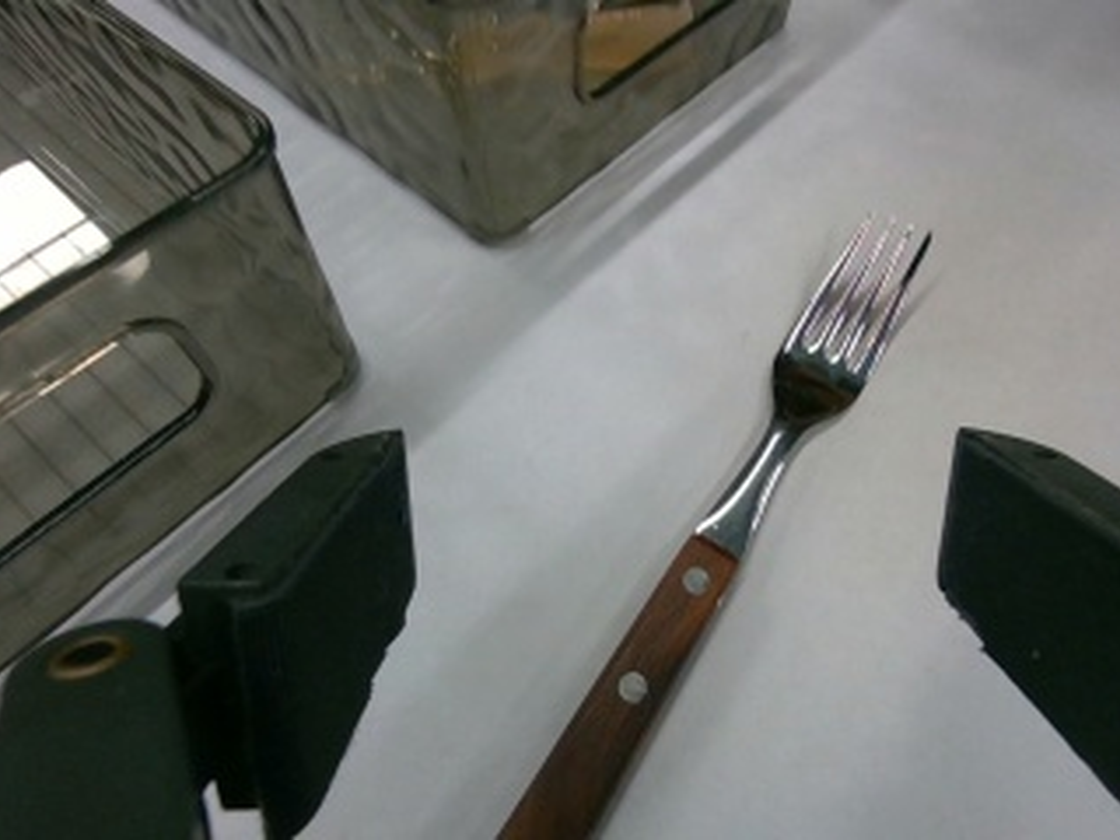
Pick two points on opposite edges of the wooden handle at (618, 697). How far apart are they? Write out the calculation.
Physical span ≈ 1.4 cm
Edges: (597, 684), (653, 720)
Apparent span = sqrt((653 - 597)^2 + (720 - 684)^2) = 67 px
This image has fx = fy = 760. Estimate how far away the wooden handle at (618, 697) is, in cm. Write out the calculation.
Depth = focal length * physical span / apparent span = 760 * 1.4 / 67 = 15.9 cm
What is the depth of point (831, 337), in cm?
21.0
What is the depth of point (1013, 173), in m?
0.24
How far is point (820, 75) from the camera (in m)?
0.26
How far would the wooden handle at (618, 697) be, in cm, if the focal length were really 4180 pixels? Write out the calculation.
Depth = focal length * physical span / apparent span = 4180 * 1.4 / 67 = 87.3 cm
